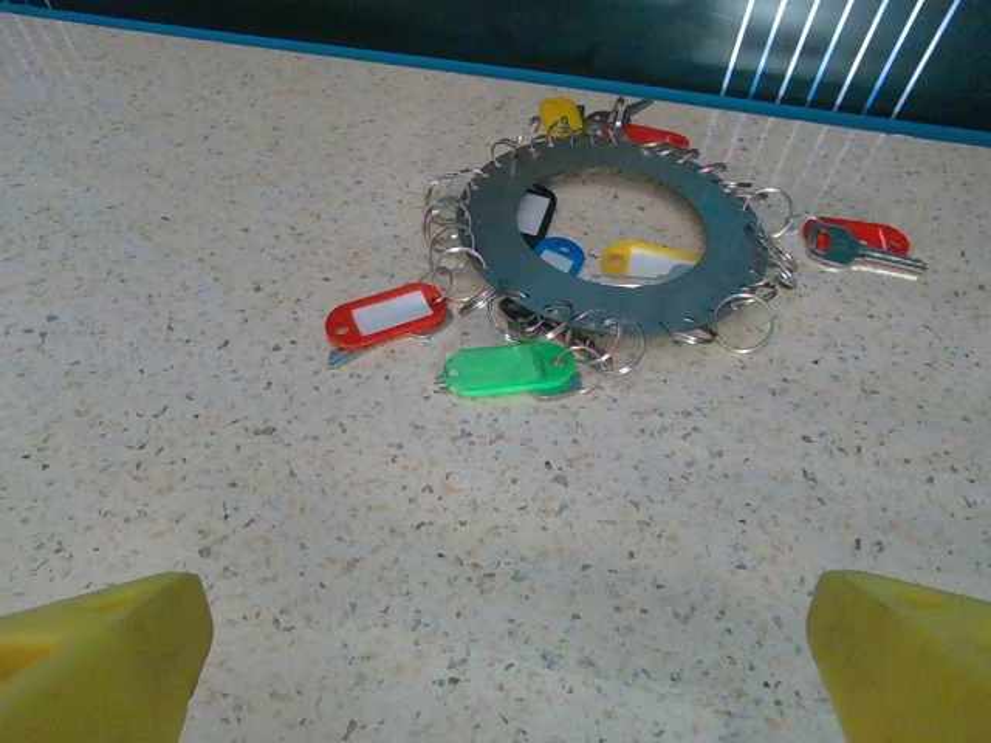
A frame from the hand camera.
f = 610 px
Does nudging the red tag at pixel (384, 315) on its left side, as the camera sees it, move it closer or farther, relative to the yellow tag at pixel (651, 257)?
Closer.
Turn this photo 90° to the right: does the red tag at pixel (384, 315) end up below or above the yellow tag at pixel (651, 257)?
Above.
